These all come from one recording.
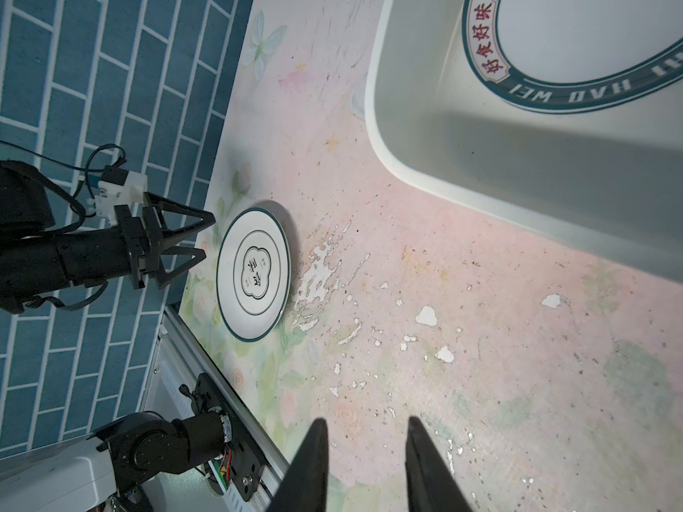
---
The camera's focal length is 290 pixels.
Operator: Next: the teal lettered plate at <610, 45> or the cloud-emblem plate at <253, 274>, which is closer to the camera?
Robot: The teal lettered plate is closer to the camera.
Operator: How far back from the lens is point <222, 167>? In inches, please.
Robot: It's roughly 21.0 inches from the lens.
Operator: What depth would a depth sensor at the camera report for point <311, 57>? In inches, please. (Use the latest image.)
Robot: Estimated at 15.9 inches.
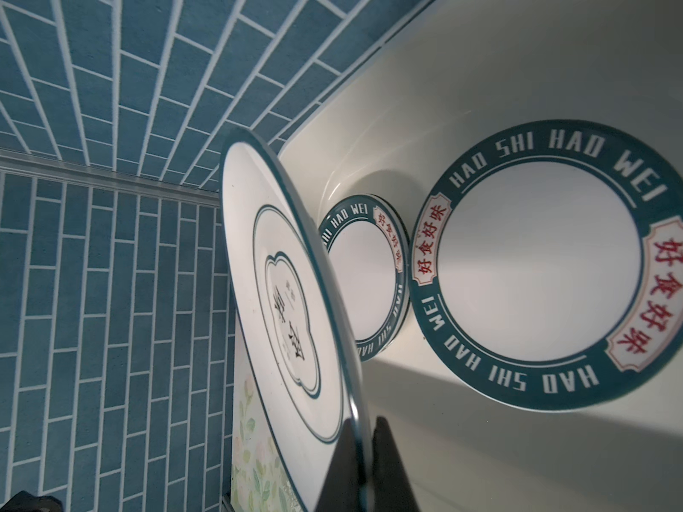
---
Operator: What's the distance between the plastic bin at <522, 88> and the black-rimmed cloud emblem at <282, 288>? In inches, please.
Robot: Straight line: 8.9 inches.
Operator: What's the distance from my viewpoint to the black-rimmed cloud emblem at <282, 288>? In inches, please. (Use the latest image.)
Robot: About 6.2 inches from the camera.
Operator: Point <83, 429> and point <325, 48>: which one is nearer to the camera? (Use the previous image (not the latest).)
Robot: Point <325, 48> is in front.
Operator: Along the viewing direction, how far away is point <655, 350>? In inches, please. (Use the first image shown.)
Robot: Approximately 6.7 inches.
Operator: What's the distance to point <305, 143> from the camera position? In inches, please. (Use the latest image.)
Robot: Roughly 14.0 inches.
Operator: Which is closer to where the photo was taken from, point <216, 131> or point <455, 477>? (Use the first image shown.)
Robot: Point <455, 477> is closer.
